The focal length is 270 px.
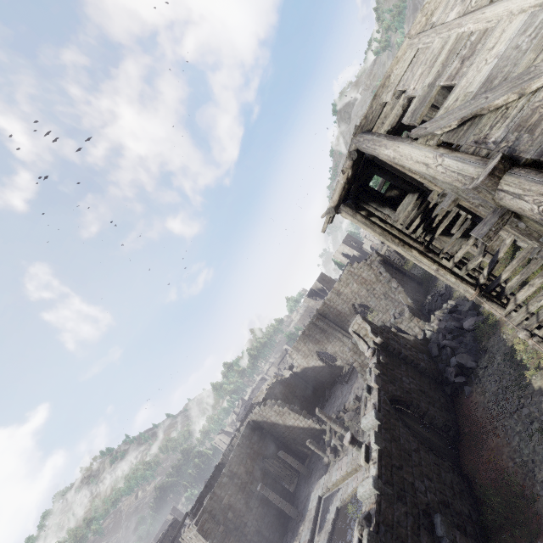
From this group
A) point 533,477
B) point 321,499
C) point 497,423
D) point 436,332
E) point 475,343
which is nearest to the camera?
point 533,477

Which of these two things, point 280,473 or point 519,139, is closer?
point 519,139

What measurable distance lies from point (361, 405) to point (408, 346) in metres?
9.18

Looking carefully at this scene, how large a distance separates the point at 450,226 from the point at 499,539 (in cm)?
1080

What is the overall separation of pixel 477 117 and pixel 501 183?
171cm

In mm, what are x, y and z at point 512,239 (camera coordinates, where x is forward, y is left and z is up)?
(8672, -7683, 1016)

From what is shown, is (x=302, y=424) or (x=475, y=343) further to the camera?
(x=302, y=424)

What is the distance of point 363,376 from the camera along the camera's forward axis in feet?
73.3

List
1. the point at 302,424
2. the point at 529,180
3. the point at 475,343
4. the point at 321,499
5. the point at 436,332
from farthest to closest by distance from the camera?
the point at 302,424, the point at 321,499, the point at 436,332, the point at 475,343, the point at 529,180

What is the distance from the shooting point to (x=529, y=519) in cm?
754

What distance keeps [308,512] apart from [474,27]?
88.8ft

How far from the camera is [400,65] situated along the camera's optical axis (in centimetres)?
732

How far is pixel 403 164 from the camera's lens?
20.2 ft

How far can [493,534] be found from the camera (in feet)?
27.1

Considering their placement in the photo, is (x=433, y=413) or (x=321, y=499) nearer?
(x=433, y=413)

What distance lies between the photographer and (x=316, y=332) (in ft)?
111

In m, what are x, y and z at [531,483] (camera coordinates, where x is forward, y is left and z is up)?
(8.05, -7.71, -6.27)

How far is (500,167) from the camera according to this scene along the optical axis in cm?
361

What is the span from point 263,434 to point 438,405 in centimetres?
2127

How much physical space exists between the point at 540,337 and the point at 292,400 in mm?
30605

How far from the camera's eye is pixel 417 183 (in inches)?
404

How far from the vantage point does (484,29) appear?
16.6 ft

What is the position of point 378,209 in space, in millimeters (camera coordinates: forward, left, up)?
(13047, -5158, 2956)
